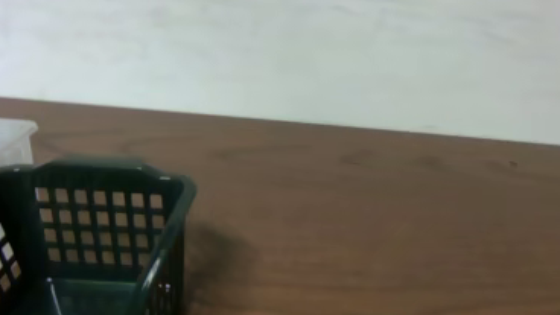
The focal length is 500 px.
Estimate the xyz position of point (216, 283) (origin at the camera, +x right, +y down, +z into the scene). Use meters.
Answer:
(-0.044, 0.092, 0.364)

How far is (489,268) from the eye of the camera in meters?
0.38

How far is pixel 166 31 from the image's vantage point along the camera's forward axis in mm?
589

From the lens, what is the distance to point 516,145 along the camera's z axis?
58.5 cm

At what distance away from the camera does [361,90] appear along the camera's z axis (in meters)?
0.59

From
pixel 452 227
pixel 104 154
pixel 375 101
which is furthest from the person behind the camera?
pixel 375 101

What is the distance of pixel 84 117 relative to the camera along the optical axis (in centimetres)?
62.6

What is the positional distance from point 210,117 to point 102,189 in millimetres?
309

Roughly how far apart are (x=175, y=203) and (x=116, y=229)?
0.05 m

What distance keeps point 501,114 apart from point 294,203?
11.53 inches

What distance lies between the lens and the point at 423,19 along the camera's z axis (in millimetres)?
533

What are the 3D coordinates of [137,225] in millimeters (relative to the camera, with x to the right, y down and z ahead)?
(-95, 48, 353)

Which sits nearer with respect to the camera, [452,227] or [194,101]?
[452,227]

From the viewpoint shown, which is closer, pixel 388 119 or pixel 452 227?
pixel 452 227

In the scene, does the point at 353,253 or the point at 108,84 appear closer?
the point at 353,253

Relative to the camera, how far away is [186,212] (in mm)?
302

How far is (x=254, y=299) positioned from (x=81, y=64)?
0.41m

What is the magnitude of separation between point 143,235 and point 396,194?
9.59 inches

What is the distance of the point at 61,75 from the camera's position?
641 millimetres

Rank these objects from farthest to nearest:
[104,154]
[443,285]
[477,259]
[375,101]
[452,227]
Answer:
[375,101] > [104,154] > [452,227] > [477,259] > [443,285]

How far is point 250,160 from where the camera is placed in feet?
1.76

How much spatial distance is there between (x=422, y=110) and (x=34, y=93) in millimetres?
476

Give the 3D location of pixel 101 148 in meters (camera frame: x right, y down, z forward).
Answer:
(-0.184, -0.008, 0.555)
